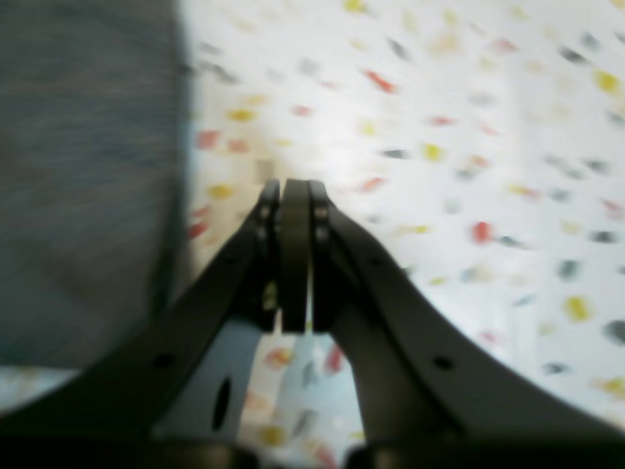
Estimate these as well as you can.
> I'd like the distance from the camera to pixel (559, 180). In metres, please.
0.190 metres
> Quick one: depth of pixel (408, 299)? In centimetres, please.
7.3 centimetres
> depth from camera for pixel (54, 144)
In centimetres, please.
22.5 centimetres
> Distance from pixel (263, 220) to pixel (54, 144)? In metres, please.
0.207 metres
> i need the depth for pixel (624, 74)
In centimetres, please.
18.6 centimetres
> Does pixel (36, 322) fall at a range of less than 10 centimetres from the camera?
No
